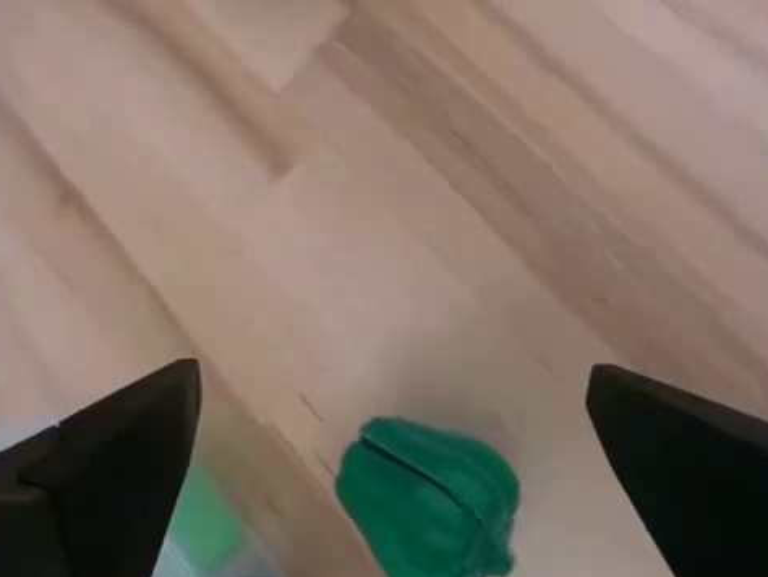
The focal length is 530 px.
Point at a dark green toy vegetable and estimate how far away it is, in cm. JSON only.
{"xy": [430, 496], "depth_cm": 14.2}
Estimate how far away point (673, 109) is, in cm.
16.1
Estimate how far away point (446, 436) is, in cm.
16.1
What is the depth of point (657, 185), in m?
0.16
